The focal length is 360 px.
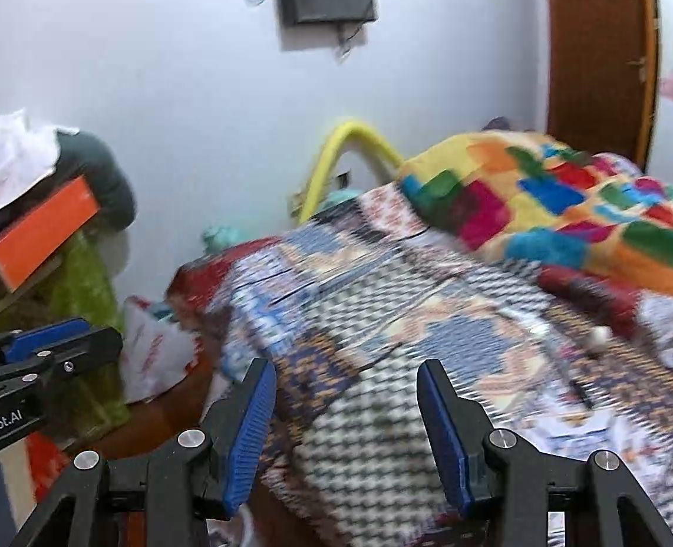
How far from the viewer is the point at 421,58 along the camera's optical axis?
1543mm

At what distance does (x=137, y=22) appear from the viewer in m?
0.809

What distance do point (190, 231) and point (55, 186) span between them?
65.1 cm

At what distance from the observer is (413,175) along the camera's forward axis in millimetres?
933

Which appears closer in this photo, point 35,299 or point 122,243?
point 35,299

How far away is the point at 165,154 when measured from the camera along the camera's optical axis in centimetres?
108.4

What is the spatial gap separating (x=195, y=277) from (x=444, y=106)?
1.676 metres

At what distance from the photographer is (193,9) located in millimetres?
895

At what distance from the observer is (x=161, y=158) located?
108.1 centimetres

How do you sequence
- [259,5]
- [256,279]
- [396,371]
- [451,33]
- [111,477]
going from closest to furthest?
[111,477] → [396,371] → [256,279] → [259,5] → [451,33]

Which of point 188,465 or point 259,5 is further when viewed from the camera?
point 259,5

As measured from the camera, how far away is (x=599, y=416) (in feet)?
1.098

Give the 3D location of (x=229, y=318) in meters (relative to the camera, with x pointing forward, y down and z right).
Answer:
(0.550, 0.070, -0.167)

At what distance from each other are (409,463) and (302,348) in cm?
21.9

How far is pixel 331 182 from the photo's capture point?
1555mm

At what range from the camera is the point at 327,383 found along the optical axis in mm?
464

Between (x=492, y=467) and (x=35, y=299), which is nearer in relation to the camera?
(x=492, y=467)

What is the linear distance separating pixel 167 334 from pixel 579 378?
1.039 m

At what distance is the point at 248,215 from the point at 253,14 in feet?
2.542

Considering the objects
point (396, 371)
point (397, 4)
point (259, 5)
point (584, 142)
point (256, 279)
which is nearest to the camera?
point (396, 371)

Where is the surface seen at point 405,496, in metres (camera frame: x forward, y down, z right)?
(0.358, 0.256, 0.079)

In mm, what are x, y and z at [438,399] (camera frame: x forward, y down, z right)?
(94, 35, 28)

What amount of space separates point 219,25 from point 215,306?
3.274 ft
